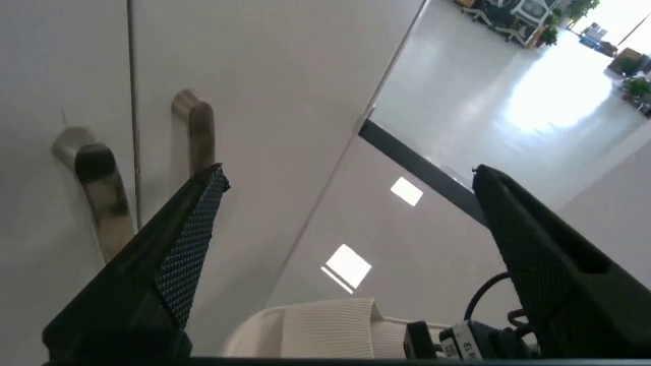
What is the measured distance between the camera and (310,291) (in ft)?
3.516
